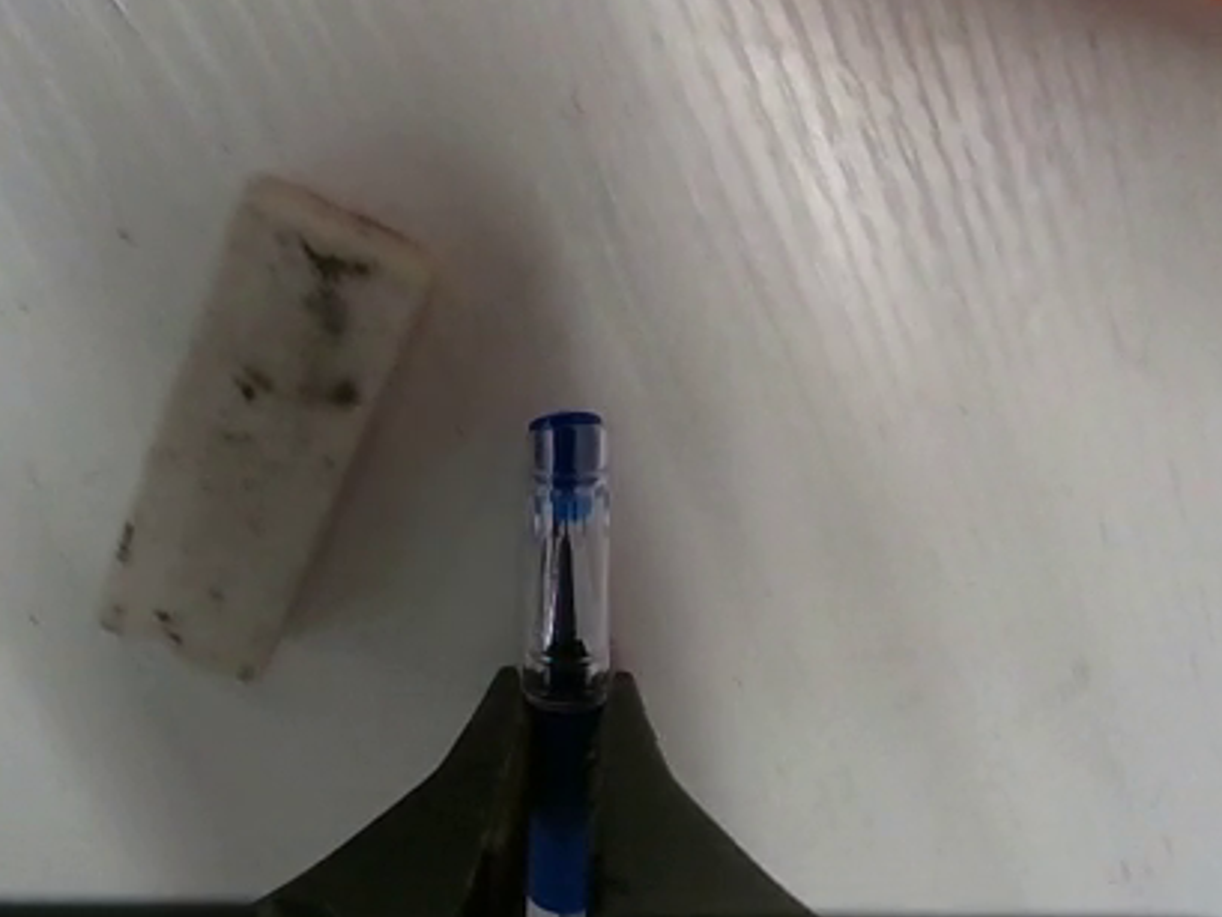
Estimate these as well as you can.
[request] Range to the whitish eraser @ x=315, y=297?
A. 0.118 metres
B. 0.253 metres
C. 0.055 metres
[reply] A.
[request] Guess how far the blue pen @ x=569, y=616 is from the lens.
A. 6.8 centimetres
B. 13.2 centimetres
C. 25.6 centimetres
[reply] B.
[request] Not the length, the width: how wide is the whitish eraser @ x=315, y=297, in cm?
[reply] 1.9 centimetres.
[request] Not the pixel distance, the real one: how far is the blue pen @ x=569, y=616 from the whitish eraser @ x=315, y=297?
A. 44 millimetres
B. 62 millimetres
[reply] A.
